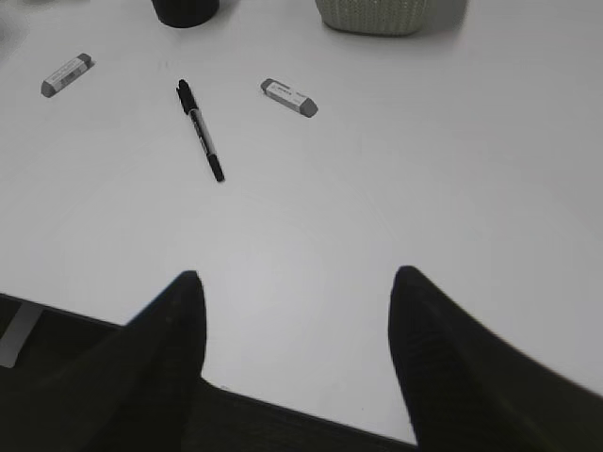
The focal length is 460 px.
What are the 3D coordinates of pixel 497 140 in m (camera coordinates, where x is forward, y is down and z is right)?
(0.427, -0.062, 0.178)

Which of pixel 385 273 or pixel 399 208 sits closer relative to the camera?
pixel 385 273

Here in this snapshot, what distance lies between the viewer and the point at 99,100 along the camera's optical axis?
1.614 ft

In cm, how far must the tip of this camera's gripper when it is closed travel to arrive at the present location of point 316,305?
23.9

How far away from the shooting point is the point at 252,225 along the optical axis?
397mm

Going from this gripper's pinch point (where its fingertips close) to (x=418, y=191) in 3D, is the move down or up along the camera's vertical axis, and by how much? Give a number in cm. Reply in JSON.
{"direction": "up", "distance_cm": 4.0}

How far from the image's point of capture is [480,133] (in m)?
0.433

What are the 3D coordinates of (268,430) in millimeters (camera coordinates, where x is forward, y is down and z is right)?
(948, 452, -72)

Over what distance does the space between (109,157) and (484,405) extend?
1.457 feet

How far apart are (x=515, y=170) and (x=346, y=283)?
0.604 feet

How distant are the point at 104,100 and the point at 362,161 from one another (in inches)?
11.09

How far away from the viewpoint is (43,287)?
0.381 meters

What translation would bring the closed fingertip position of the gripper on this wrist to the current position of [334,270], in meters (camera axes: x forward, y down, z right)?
(0.248, 0.024, 0.026)

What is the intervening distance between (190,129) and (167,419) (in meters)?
0.397

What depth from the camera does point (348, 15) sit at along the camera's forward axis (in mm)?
494

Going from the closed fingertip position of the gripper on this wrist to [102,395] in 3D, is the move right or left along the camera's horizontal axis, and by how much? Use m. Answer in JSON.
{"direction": "left", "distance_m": 0.028}

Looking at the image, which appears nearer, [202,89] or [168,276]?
[168,276]

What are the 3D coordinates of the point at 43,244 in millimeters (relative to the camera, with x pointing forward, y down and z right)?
(403, 31, -224)

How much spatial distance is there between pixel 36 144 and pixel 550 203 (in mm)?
482

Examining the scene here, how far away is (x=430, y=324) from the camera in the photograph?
0.091 meters

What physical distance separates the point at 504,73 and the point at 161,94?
1.160ft

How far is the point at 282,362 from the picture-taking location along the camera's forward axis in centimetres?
33.5

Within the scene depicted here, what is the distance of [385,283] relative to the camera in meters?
0.360

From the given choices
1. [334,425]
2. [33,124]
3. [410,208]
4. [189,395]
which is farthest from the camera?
[33,124]

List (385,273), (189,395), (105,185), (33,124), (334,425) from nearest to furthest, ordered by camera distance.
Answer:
(189,395) → (334,425) → (385,273) → (105,185) → (33,124)

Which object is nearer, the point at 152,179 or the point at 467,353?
the point at 467,353

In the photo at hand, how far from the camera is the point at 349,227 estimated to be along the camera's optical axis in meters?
0.389
